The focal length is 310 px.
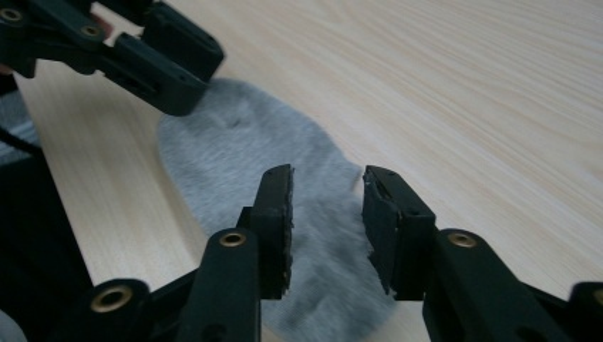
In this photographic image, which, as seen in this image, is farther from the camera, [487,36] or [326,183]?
[487,36]

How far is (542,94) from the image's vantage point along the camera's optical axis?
0.205 m

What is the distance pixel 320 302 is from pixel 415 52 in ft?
0.656

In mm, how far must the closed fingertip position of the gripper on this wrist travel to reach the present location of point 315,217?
41

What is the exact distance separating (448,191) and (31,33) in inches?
7.87

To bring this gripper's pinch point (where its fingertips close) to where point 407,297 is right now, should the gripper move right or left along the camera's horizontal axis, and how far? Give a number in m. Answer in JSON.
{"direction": "right", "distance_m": 0.018}

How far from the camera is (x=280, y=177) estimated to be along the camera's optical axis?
0.092m

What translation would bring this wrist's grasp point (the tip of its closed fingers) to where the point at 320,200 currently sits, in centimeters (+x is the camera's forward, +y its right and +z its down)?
(4.6, 0.1, 0.6)

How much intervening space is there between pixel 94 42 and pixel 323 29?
18.3 centimetres

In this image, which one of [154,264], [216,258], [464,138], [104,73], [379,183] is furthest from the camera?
[464,138]

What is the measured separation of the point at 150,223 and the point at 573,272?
21.0 cm

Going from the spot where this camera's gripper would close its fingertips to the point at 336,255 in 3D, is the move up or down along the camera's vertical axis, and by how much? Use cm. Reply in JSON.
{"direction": "down", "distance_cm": 2.8}

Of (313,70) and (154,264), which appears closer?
(154,264)

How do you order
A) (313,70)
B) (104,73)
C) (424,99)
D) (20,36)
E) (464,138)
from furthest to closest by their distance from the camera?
1. (313,70)
2. (424,99)
3. (464,138)
4. (104,73)
5. (20,36)

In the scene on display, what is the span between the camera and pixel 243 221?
0.085 metres

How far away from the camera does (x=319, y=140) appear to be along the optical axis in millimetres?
177

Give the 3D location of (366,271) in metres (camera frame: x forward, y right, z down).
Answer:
(0.127, 0.027, 0.041)

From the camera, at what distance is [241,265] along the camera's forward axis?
6.1cm

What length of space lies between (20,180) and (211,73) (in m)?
0.231

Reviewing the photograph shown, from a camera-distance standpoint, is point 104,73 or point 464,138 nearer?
point 104,73

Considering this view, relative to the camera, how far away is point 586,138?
18.4cm

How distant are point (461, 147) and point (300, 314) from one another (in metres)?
0.136

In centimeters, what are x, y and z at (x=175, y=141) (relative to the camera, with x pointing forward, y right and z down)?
(18.5, -7.5, -1.8)

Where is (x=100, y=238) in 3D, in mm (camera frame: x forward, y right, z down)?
(161, -105, 35)

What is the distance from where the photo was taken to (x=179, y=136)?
0.613 feet

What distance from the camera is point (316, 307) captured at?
0.121 m

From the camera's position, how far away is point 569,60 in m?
0.223
